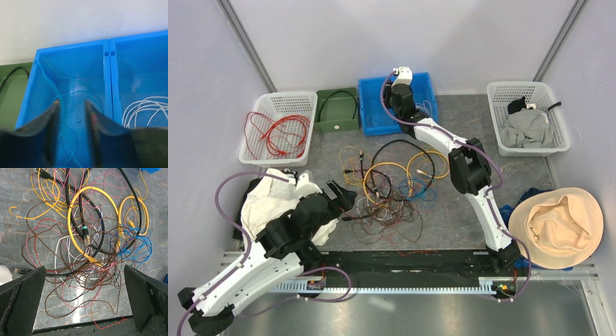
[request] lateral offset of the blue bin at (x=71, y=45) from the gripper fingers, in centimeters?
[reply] Left: 0.2 cm.
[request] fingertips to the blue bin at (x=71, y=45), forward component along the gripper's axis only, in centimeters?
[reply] 15.4 cm.
